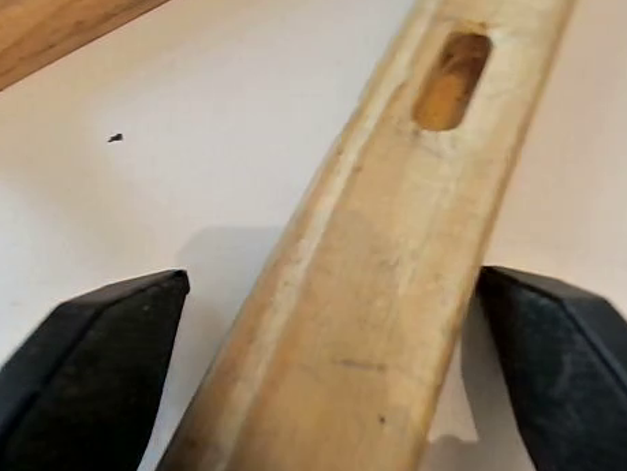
proximity winner the point at (511, 156) vs the point at (385, 407) = point at (385, 407)
the point at (282, 421) observed depth (cm) = 7
Distance (the point at (149, 286), the point at (351, 295)) (cm) = 4
